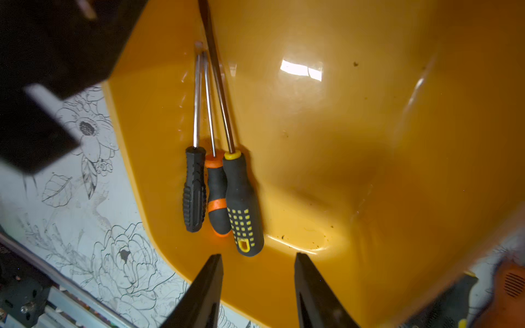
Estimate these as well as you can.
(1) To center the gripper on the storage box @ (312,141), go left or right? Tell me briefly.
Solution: The side of the gripper that the storage box @ (312,141) is on is the right.
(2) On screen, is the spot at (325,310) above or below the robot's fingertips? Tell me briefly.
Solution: The spot at (325,310) appears below the robot's fingertips in the picture.
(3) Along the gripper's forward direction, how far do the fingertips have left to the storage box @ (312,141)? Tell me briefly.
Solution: To be level with the storage box @ (312,141), the gripper must still advance 6.1 centimetres.
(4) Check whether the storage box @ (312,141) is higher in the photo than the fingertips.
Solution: Yes.
